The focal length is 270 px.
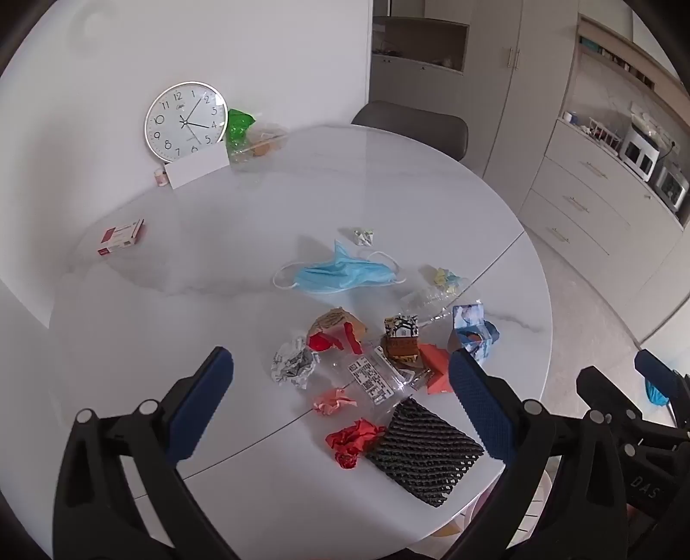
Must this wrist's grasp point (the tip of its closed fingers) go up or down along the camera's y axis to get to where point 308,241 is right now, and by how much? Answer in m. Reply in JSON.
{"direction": "up", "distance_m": 0.107}

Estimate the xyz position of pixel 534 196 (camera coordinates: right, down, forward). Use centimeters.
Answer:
(142.6, -61.9, 149.1)

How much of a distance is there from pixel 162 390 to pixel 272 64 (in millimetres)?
898

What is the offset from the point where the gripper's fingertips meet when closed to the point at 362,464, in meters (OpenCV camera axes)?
(0.026, 0.184, 0.130)

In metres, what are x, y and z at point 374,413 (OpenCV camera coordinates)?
(0.042, 0.166, 0.301)

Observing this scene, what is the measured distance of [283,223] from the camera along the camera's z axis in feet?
1.70

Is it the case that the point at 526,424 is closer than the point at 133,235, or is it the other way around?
the point at 526,424

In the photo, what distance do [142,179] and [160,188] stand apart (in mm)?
73

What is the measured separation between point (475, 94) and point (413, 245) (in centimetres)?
182.5

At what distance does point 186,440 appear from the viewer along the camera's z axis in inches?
2.38

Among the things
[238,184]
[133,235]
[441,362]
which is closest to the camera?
[441,362]

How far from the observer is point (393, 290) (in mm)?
419

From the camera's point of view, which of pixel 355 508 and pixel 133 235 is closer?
pixel 355 508

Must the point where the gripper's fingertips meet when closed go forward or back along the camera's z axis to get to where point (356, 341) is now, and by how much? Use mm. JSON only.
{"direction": "forward", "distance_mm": 164}

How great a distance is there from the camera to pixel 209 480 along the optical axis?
23.3 cm

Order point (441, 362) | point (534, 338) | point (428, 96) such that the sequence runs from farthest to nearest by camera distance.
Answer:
point (428, 96) > point (534, 338) > point (441, 362)

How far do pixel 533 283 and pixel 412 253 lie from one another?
268mm

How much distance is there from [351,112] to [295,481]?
1170 millimetres

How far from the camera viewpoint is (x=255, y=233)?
503 millimetres

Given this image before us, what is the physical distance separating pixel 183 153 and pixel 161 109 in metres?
0.16

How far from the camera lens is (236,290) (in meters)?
0.42

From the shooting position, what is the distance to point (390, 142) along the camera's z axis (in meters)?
0.80

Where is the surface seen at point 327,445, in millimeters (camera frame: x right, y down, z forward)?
(-16, 199, 277)

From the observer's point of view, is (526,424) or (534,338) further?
(534,338)

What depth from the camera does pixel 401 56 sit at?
178.9 centimetres

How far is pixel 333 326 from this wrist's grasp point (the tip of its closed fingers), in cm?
17.4

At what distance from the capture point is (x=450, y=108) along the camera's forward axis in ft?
5.46
